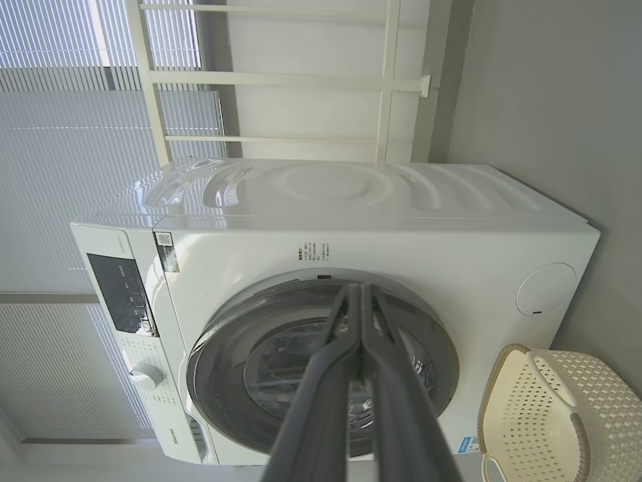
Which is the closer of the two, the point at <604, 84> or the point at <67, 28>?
the point at <604, 84>
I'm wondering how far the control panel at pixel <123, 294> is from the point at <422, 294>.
40.2 cm
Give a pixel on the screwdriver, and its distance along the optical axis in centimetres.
I'd need a view that shows the screwdriver, and this one doesn't.
